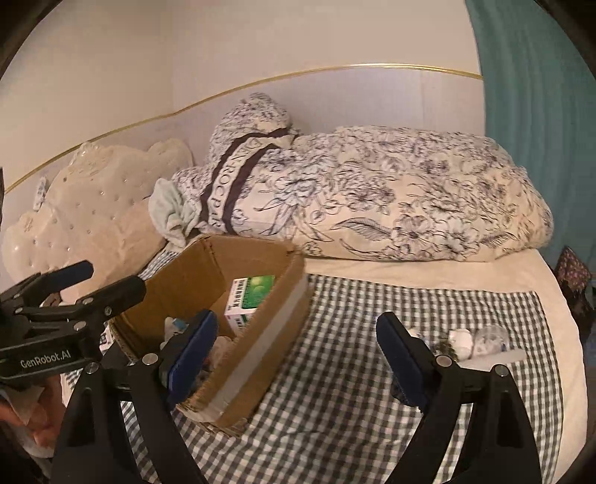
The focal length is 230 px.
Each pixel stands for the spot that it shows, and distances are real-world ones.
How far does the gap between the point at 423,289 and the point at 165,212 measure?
2.683ft

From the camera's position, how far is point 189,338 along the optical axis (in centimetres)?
8.7

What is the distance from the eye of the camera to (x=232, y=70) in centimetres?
107.9

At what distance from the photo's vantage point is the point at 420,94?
2.607 ft

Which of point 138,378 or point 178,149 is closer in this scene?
point 138,378

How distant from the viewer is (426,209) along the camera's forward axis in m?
0.467

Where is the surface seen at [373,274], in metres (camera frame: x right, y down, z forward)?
(0.168, 0.054, 0.490)

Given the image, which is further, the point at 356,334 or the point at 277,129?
the point at 277,129

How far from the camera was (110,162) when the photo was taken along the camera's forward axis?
0.999 metres

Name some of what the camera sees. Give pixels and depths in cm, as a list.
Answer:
- green-and-white medicine box (250, 298): 36.4 cm
- open cardboard box (261, 335): 25.5 cm

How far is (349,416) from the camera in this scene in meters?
0.249

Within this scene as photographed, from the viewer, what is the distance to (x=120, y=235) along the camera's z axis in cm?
63.8

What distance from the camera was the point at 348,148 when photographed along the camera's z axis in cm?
60.9

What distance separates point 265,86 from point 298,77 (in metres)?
0.212

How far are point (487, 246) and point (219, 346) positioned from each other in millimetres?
606

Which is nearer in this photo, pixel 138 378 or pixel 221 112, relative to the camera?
pixel 138 378

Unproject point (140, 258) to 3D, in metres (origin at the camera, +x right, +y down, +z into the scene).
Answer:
(-0.516, 0.026, 0.629)

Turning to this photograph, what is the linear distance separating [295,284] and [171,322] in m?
0.226
